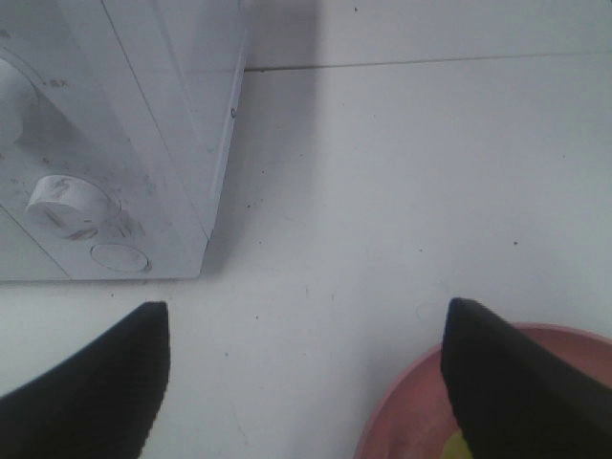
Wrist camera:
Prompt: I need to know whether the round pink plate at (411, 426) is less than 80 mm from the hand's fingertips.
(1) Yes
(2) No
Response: 2

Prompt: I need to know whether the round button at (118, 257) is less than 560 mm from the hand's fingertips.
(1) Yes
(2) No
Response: 1

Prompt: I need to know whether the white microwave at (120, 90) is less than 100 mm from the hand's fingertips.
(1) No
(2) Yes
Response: 1

